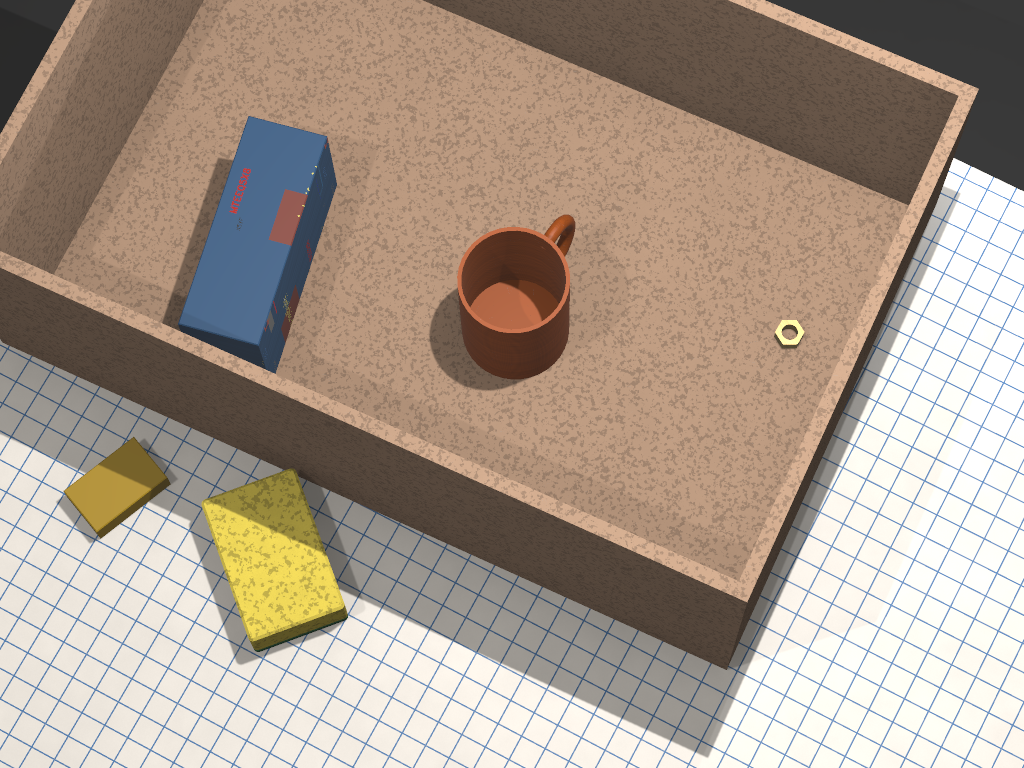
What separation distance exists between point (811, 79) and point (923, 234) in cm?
19.0

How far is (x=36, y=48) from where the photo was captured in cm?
285.8

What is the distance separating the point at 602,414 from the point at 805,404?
15.2cm

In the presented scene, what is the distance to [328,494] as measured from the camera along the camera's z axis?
2030 mm

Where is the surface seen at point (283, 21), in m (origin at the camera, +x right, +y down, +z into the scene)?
(-0.180, -0.285, 2.143)

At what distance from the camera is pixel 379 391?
2050 millimetres

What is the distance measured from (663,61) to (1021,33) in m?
0.910

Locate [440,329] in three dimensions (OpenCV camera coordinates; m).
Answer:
(-0.054, -0.041, 2.064)

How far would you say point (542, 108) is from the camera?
2.118 metres

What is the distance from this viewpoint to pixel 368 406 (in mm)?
2047

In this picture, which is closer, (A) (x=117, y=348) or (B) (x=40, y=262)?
(A) (x=117, y=348)

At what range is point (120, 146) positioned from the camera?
210.5cm

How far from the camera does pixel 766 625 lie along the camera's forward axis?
1995 millimetres

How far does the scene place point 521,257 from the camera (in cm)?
202.3

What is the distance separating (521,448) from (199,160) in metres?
0.341

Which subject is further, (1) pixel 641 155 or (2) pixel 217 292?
(1) pixel 641 155
